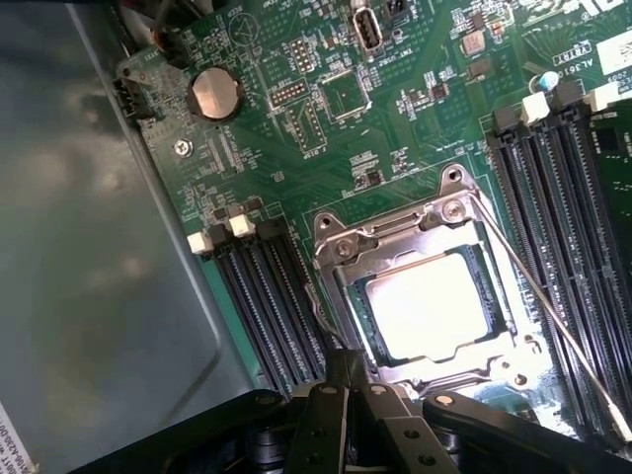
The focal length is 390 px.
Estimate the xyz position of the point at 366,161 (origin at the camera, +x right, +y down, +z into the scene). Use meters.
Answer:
(0.021, -0.033, 0.162)

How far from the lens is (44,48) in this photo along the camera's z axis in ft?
0.46

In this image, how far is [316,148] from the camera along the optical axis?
0.16 m

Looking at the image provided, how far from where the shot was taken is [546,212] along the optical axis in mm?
151

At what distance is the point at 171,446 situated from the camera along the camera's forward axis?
7.8cm

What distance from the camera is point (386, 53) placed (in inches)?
5.95

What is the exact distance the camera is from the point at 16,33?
0.13 metres

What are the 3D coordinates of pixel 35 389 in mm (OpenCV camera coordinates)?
(-71, 37, 97)

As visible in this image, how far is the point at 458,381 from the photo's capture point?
0.561 feet

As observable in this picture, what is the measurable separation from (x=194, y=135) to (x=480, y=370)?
0.16 meters

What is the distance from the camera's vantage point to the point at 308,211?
0.17 m

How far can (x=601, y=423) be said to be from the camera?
0.548ft

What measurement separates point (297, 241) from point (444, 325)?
2.86 inches

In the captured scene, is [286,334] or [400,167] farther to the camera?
[286,334]

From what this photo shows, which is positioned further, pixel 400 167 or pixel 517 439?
pixel 400 167

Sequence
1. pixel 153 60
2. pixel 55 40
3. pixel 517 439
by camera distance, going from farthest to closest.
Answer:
pixel 153 60, pixel 55 40, pixel 517 439

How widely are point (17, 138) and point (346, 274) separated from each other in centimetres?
12.3

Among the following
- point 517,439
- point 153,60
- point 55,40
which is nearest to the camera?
point 517,439

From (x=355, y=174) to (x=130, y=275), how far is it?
0.318 feet

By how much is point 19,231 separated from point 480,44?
0.543 feet

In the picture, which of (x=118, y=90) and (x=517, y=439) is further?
(x=118, y=90)

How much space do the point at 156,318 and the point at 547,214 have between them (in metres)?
0.16

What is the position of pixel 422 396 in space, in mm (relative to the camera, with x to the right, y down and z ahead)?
(48, 70, 175)
